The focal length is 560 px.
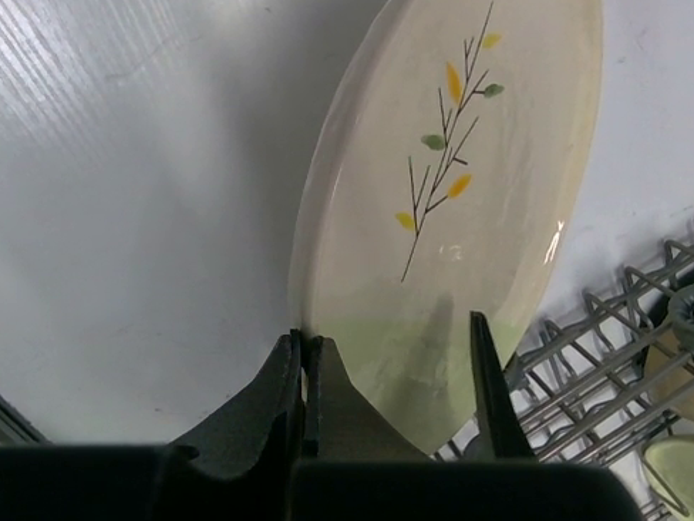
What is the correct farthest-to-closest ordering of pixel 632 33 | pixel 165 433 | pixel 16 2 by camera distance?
pixel 165 433 → pixel 632 33 → pixel 16 2

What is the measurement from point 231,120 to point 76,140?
6.2 centimetres

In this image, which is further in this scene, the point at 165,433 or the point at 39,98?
the point at 165,433

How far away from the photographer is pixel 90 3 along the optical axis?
0.201m

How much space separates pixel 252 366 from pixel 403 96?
0.186m

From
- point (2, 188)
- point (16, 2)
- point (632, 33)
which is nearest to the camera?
point (16, 2)

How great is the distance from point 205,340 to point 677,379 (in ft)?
0.943

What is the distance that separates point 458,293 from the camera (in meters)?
0.201

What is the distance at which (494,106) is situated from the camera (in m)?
0.179

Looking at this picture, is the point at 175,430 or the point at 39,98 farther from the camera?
the point at 175,430

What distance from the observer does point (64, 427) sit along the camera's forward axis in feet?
0.904

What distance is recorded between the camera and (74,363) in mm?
262

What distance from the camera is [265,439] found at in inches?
3.15

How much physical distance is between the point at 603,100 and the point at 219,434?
26.8cm

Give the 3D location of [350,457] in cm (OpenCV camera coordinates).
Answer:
(0.0, 1.2, 3.4)

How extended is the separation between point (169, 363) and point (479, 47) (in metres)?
0.205

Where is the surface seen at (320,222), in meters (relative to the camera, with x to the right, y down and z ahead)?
(-0.007, -0.009, 0.139)

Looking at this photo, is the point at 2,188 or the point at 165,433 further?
the point at 165,433

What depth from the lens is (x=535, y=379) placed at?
0.354 m

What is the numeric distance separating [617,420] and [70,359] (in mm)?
371

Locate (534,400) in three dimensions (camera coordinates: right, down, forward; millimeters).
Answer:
(124, 93, 367)

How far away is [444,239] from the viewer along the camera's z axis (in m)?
0.184

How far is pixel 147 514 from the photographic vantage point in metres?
0.033
